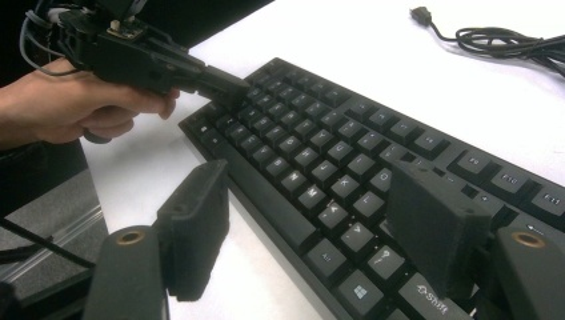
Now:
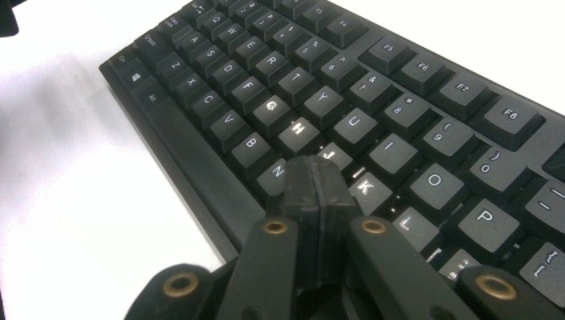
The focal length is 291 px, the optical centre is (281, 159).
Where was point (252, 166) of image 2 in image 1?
[278, 175]
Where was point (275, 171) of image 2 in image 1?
[291, 177]
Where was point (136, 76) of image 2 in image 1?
[204, 128]
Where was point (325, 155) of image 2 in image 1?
[322, 167]
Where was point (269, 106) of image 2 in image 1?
[289, 142]
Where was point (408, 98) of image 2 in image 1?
[371, 133]
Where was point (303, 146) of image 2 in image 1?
[309, 162]
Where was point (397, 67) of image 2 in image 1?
[367, 117]
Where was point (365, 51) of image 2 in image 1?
[348, 108]
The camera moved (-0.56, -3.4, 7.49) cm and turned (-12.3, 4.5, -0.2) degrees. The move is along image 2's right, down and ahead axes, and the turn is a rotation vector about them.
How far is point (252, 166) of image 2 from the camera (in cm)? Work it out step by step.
Match in image 1: (278, 175)
Lens distortion: small
Corrected for the turn = (278, 175) rotated by (12.3, -4.5, 0.2) degrees = (255, 112)
Shift in y = 112 − 166 = -54 px
Pixels from centre = 112 − 159 = -47 px
Depth = (focal length × move down − pixels from centre × move ahead) / shift = (291 × (-3.4) − (-47) × 7.49) / (-54) = (-989.4 − (-352.03)) / (-54) = -637.37 / (-54) = 11.8 cm
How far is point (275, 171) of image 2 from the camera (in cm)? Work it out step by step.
Match in image 1: (291, 177)
Lens distortion: small
Corrected for the turn = (291, 177) rotated by (12.3, -4.5, 0.2) degrees = (268, 114)
Shift in y = 114 − 171 = -57 px
Pixels from centre = 114 − 159 = -45 px
Depth = (focal length × move down − pixels from centre × move ahead) / shift = (291 × (-3.4) − (-45) × 7.49) / (-57) = (-989.4 − (-337.05)) / (-57) = -652.35 / (-57) = 11.4 cm
